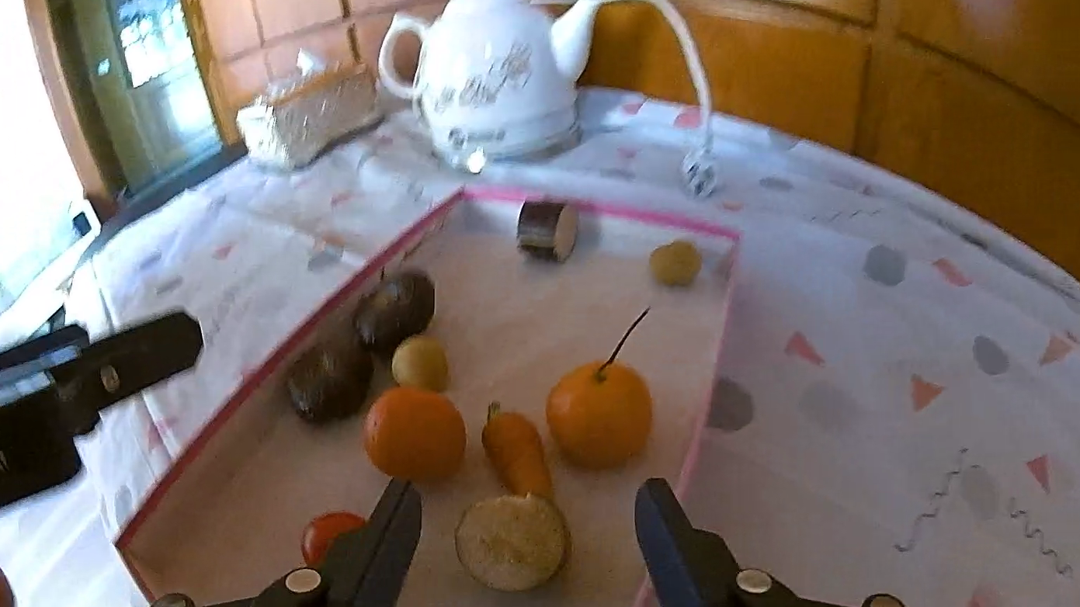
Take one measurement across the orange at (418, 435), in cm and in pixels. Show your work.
Actual span ≈ 3.9 cm
Opposite edges: (365, 421), (465, 448)
Span in the image = √((465 - 365)² + (448 - 421)²) = 104 px
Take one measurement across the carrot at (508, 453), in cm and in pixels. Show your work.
Actual span ≈ 2.1 cm
Opposite edges: (489, 458), (542, 445)
Span in the image = √((542 - 489)² + (458 - 445)²) = 55 px
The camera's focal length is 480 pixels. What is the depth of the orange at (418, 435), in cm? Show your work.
Distance = focal length × actual span / span in the image = 480 × 3.9 / 104 = 18.0 cm
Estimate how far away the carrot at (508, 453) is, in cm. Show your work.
Distance = focal length × actual span / span in the image = 480 × 2.1 / 55 = 18.3 cm
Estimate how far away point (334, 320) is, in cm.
23.8
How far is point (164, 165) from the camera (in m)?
2.97
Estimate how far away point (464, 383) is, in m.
0.22
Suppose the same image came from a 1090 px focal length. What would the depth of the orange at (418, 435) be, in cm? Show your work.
Distance = focal length × actual span / span in the image = 1090 × 3.9 / 104 = 40.9 cm
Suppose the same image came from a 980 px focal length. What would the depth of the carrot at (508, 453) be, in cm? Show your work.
Distance = focal length × actual span / span in the image = 980 × 2.1 / 55 = 37.4 cm
